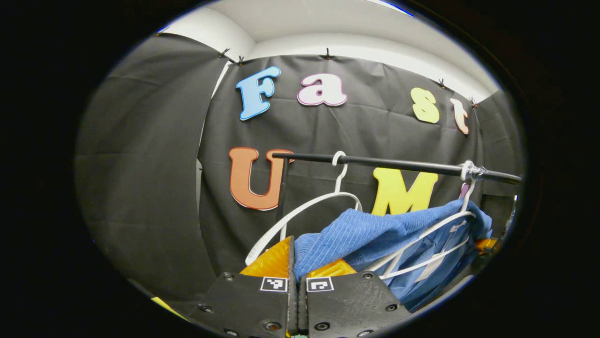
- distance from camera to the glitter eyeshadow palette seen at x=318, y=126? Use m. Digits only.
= No glitter eyeshadow palette visible.
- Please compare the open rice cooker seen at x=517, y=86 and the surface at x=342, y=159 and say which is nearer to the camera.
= Open rice cooker not visible.
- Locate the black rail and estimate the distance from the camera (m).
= x=399, y=164, 0.197 m
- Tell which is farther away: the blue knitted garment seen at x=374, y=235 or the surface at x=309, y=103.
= surface at x=309, y=103
